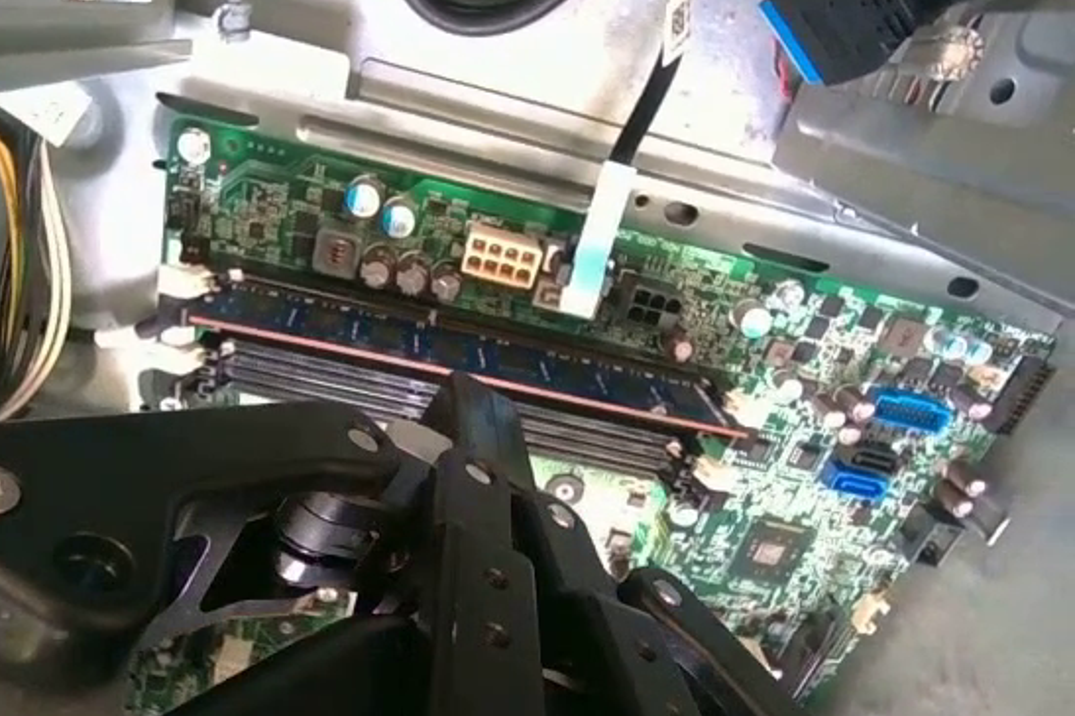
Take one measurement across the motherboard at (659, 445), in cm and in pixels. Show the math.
Actual span ~ 23.3 cm
Edges: (204, 336), (1003, 528)
Span in the image = sqrt((1003 - 204)**2 + (528 - 336)**2) = 822 px
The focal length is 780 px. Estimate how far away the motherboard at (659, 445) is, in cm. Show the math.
Depth = focal length * actual span / span in the image = 780 * 23.3 / 822 = 22.1 cm
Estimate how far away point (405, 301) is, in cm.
20.1
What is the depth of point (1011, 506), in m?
0.220
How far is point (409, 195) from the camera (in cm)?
19.3
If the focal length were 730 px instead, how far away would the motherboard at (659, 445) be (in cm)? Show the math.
Depth = focal length * actual span / span in the image = 730 * 23.3 / 822 = 20.7 cm
